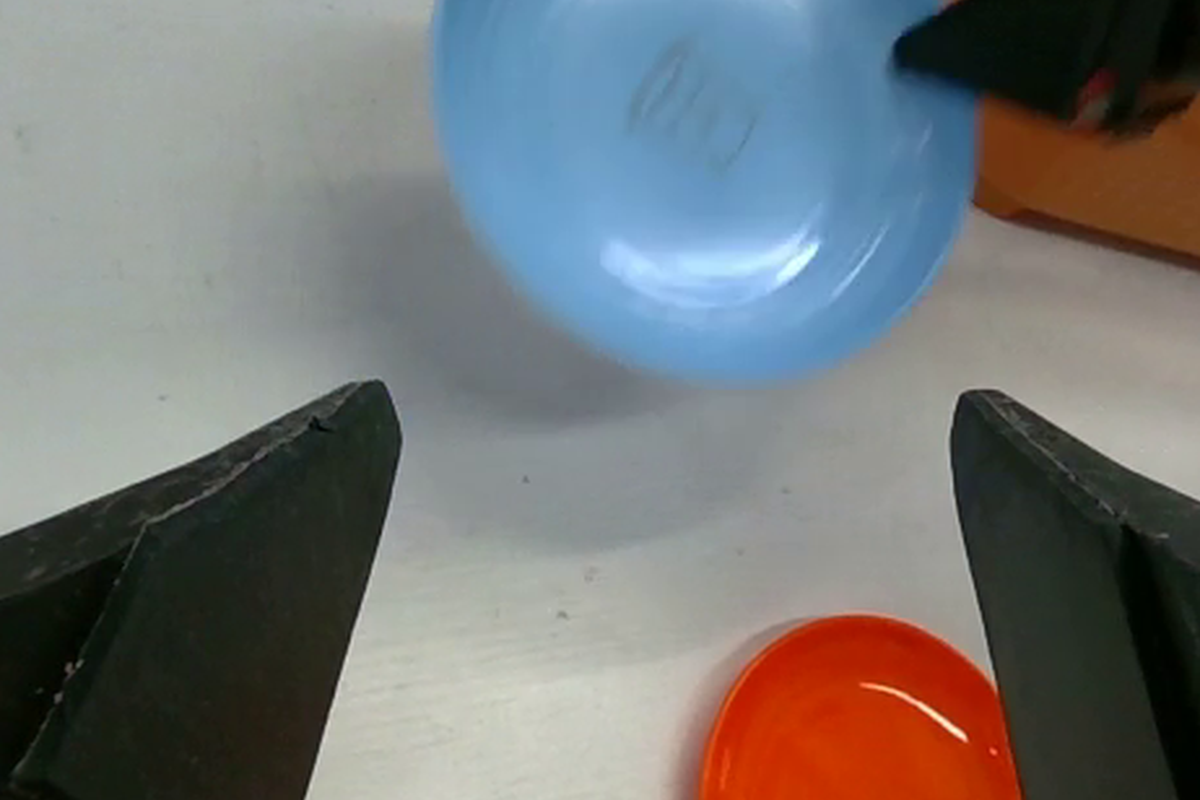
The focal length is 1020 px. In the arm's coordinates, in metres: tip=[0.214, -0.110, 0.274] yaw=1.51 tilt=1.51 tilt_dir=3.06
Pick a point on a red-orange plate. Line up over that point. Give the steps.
Red-orange plate: pixel (868, 767)
Going straight down, the gripper lands at: (397, 752)
Error right in the image ≈ 0.179 m
Error up in the image ≈ 0.009 m
Image right, in the arm's axes = (cos(yaw), sin(yaw)) = (cos(1.51), sin(1.51)) = (0.061, 0.998)
Image up, in the arm's axes = (-sin(yaw), cos(yaw)) = (-0.998, 0.061)
Move = error right × image right + error up × image up = 0.179 × (0.061, 0.998) + 0.009 × (-0.998, 0.061) = (0.002, 0.179) m
New position = tip + move = (0.214, -0.110) + (0.002, 0.179) = (0.216, 0.069) m
Length of the move = √(0.002² + 0.179²) = 0.179 m
Lined up before moving (within 0.02 m)? 0.179 ≥ 0.02, so no
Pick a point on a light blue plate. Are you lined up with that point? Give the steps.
Light blue plate: pixel (700, 131)
Going straight down, the gripper lands at: (397, 752)
Error right in the image ≈ 0.054 m
Error up in the image ≈ 0.194 m
Image right, in the arm's axes = (cos(yaw), sin(yaw)) = (cos(1.51), sin(1.51)) = (0.061, 0.998)
Image up, in the arm's axes = (-sin(yaw), cos(yaw)) = (-0.998, 0.061)
Move = error right × image right + error up × image up = 0.054 × (0.061, 0.998) + 0.194 × (-0.998, 0.061) = (-0.190, 0.066) m
New position = tip + move = (0.214, -0.110) + (-0.190, 0.066) = (0.024, -0.044) m
Length of the move = √((-0.190)² + 0.066²) = 0.201 m
Lined up (within 0.02 m)? 0.201 ≥ 0.02, so no
